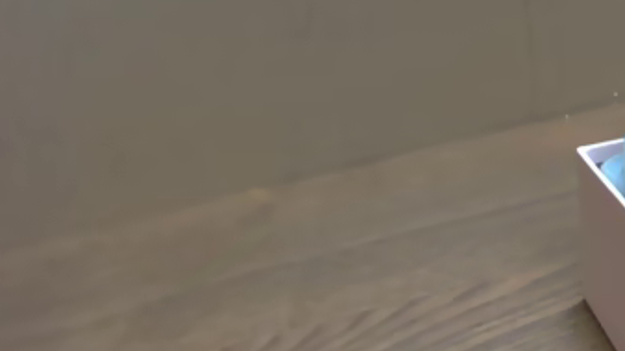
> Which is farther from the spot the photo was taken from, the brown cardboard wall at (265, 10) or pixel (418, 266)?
The brown cardboard wall at (265, 10), it's more distant.
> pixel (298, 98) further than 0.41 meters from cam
Yes.
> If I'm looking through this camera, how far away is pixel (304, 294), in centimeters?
Depth: 43.4 centimeters.
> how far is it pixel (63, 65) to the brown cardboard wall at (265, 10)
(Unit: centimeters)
Around 18.5 centimeters.
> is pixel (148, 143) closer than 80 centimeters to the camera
Yes.
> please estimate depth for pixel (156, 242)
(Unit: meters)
I'd estimate 0.573 meters.
